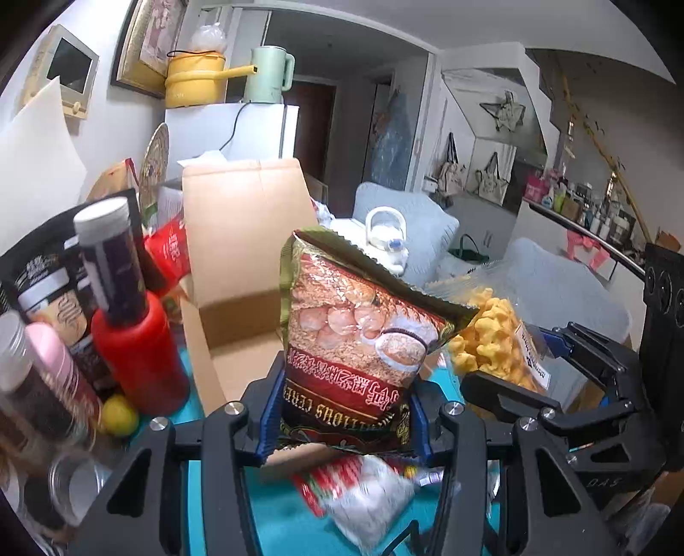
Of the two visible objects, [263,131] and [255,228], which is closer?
[255,228]

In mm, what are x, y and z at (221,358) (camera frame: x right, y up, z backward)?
(-181, -106, -360)

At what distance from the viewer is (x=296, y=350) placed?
8.6cm

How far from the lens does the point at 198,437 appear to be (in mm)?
64

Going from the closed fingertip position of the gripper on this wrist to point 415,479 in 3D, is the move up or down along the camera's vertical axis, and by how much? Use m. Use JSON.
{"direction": "down", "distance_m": 0.175}

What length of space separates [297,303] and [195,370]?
18.8 cm

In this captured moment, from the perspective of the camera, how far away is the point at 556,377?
0.480 meters

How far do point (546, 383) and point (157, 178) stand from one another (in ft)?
2.496

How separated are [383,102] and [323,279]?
3.081 m

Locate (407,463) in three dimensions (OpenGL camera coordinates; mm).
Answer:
(77, -201, -246)

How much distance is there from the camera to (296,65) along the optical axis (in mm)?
2244

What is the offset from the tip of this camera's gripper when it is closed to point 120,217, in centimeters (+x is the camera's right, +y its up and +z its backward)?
(-18.3, 9.5, -2.4)

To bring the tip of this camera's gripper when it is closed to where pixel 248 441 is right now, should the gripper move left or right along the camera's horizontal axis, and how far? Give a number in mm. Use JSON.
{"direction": "left", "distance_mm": 27}

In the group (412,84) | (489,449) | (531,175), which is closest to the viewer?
(489,449)

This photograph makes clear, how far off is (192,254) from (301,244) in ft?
1.017

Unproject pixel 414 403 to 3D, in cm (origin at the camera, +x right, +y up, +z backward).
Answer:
(2.6, -4.0, -8.2)

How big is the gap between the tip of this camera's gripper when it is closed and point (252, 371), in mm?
271

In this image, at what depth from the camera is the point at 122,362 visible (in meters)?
0.194

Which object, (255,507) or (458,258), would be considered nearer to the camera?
(255,507)

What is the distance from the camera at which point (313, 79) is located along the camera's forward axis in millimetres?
2742

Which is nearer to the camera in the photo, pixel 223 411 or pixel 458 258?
pixel 223 411

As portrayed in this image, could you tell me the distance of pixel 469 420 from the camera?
6.7 centimetres

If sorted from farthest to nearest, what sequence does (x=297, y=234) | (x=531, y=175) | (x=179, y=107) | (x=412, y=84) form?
(x=412, y=84) > (x=531, y=175) > (x=179, y=107) > (x=297, y=234)

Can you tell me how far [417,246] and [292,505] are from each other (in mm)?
660

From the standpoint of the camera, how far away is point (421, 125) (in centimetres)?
160.9

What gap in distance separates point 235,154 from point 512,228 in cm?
197.3

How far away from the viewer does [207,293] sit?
33.3cm
